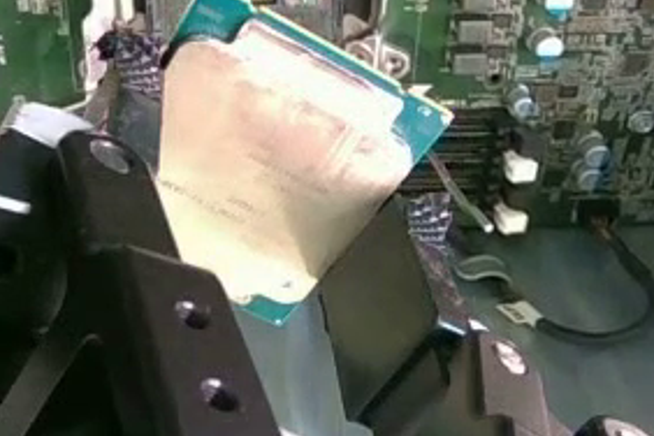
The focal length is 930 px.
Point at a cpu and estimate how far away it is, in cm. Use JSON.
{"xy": [279, 177], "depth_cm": 14.8}
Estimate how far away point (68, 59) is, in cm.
28.8
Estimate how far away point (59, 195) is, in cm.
10.9
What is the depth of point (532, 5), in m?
0.273
